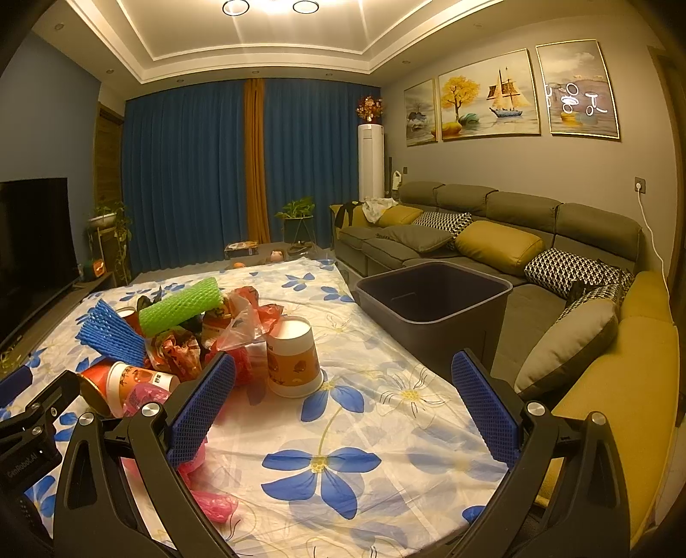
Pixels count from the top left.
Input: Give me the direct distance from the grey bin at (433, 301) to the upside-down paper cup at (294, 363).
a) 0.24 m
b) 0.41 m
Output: b) 0.41 m
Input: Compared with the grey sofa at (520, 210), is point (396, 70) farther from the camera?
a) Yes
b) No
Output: a) Yes
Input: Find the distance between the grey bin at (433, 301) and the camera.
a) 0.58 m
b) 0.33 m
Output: a) 0.58 m
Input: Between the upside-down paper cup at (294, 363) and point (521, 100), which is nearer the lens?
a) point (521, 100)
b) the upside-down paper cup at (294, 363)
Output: b) the upside-down paper cup at (294, 363)
